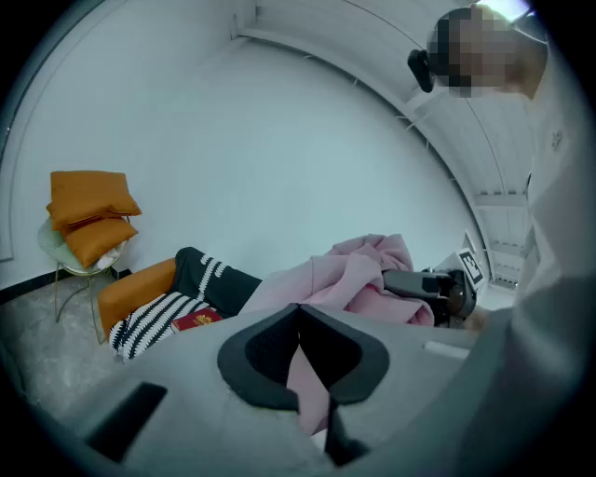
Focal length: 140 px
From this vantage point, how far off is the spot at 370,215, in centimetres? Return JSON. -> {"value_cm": 109.4}
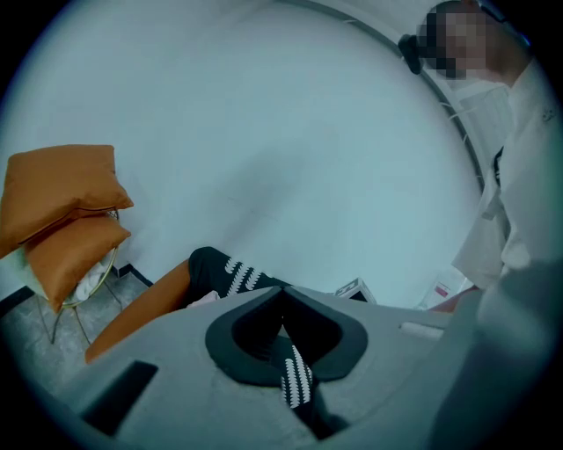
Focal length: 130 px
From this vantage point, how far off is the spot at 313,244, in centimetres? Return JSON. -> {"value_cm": 67.6}
